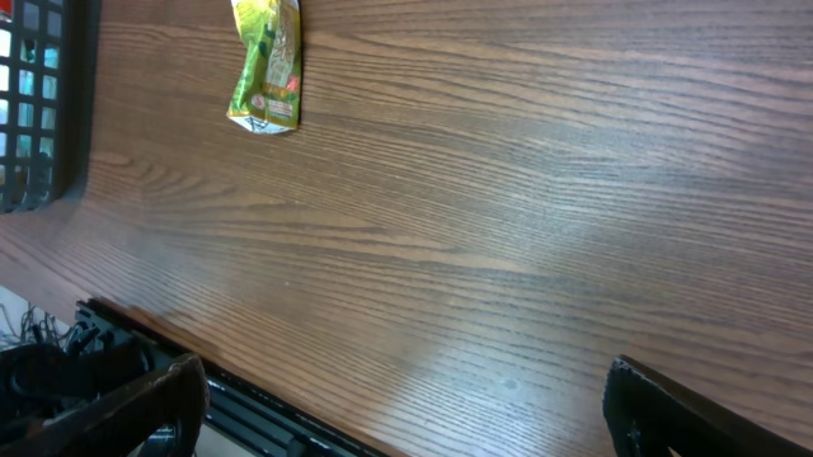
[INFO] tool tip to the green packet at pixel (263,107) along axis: 304 millimeters.
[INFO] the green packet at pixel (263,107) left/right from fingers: Left: 126 millimeters.
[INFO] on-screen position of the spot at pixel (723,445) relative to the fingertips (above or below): Below.
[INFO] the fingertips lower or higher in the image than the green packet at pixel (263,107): Lower.
